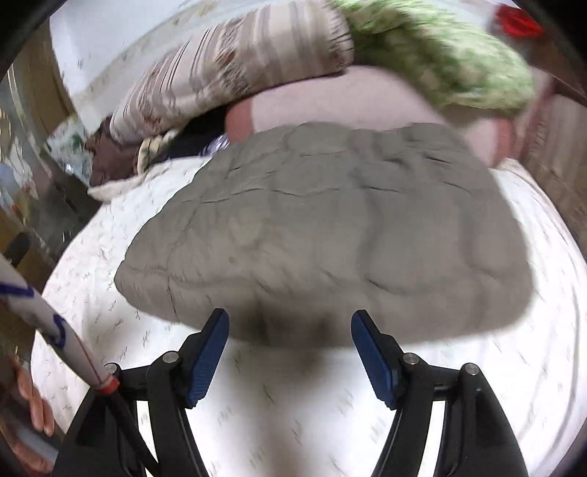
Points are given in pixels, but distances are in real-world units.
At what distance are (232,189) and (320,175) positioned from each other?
3.85 inches

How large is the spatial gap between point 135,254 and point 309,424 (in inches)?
11.10

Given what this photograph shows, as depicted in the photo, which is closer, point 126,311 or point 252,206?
point 252,206

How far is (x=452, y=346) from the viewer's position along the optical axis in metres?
0.19

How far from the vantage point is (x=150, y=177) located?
0.58 m

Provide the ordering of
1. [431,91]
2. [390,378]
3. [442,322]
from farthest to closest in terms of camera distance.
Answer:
1. [431,91]
2. [442,322]
3. [390,378]

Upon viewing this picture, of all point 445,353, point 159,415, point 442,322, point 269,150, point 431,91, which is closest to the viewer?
point 159,415

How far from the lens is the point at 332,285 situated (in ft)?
0.58

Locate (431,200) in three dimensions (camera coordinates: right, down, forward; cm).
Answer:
(13.1, -5.0, 17.6)

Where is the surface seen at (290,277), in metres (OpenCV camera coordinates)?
(0.000, 0.020, 0.186)

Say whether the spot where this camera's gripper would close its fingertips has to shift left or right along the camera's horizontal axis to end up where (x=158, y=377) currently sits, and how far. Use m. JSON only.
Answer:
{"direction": "left", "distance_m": 0.047}

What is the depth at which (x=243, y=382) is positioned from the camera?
0.21m

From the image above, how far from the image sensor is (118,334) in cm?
27.0

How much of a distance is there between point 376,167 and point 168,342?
340 mm

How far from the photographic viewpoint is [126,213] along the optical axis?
51.3cm

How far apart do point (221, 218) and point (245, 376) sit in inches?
6.75

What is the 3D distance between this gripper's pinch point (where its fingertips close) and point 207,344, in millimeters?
58

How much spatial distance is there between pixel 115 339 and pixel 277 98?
23.60 inches

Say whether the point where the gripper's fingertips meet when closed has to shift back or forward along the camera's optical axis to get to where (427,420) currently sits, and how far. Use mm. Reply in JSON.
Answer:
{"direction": "back", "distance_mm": 87}

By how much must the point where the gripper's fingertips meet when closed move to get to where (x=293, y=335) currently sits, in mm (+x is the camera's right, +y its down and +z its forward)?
(2, 39, 67)

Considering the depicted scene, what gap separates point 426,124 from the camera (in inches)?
10.53

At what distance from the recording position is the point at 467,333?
0.16 meters

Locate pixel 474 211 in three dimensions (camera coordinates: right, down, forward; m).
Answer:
(0.182, -0.042, 0.164)

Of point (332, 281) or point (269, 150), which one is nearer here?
point (332, 281)

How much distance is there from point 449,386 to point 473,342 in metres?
0.20

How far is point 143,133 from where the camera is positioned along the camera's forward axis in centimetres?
53.2
